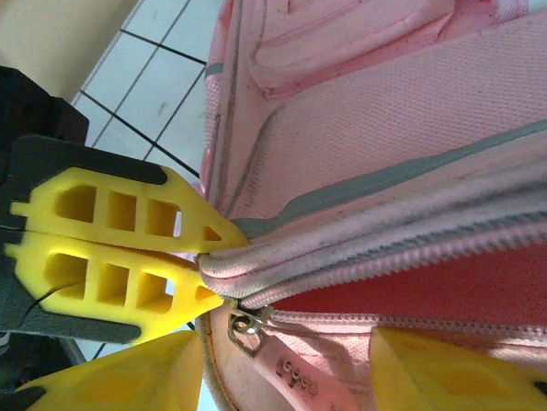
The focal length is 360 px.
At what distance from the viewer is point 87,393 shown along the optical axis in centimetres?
6.6

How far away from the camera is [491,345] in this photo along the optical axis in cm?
7.8

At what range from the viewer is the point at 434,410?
5.5 cm

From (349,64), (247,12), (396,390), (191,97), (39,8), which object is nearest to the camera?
(396,390)

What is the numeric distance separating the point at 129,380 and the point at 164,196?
0.178 feet

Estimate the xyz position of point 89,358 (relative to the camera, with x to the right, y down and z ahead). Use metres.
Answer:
(-0.169, 0.140, 0.328)

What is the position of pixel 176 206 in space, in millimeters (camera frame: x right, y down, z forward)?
(-30, 0, 113)

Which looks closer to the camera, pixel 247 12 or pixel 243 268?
pixel 243 268

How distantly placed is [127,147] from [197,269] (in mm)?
336

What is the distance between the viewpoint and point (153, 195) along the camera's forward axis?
0.11m

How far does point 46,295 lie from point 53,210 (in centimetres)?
2.4

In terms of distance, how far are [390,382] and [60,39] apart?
2.051 ft

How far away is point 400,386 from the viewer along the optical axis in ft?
0.23

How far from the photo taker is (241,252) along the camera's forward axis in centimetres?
10.0

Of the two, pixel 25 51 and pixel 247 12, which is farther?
pixel 25 51

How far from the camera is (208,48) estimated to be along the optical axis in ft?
1.29

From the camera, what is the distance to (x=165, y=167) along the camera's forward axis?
11.1 cm

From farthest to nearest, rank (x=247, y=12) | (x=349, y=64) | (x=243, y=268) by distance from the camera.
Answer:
(x=247, y=12) → (x=349, y=64) → (x=243, y=268)

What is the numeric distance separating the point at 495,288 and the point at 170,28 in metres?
0.46

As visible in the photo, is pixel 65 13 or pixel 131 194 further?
pixel 65 13

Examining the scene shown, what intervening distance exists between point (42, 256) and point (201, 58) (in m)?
0.34

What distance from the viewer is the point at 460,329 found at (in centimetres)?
8.2

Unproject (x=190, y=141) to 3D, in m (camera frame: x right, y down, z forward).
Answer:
(-0.081, -0.063, 0.356)
